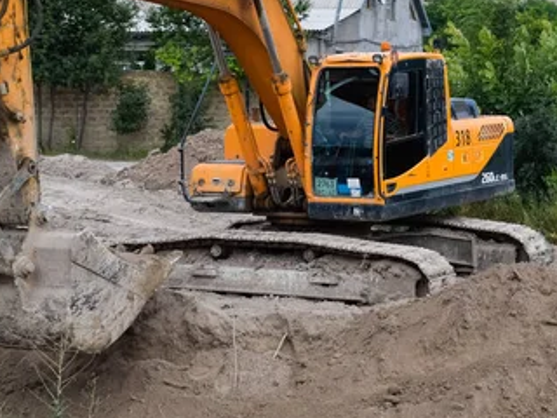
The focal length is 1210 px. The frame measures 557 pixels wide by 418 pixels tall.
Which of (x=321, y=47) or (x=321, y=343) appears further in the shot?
(x=321, y=47)

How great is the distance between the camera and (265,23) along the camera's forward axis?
420 inches

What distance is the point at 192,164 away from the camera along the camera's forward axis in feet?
68.4

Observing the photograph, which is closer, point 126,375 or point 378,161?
point 126,375

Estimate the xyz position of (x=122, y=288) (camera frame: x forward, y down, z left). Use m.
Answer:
(7.64, 0.49, 0.97)

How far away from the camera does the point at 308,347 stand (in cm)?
813

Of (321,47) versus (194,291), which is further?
(321,47)

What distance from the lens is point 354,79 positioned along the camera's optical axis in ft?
36.6

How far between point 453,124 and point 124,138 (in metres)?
18.1

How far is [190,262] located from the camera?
12060 millimetres

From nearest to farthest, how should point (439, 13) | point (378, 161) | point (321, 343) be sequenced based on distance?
point (321, 343) < point (378, 161) < point (439, 13)

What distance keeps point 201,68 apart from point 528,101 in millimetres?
12292

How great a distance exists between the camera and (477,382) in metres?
6.81

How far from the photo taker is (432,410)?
670 cm

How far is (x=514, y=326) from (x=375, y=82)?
14.0 feet

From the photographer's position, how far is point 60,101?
29864mm

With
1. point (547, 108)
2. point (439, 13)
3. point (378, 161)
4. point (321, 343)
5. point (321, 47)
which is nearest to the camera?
point (321, 343)

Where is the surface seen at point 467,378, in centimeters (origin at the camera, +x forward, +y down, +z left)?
(692, 97, -108)

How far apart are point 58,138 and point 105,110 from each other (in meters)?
1.43

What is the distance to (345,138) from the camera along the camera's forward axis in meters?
11.2

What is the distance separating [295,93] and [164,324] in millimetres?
3689

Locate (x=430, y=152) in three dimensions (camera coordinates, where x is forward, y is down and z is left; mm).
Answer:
(11638, -547, -1472)

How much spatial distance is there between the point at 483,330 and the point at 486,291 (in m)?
0.40
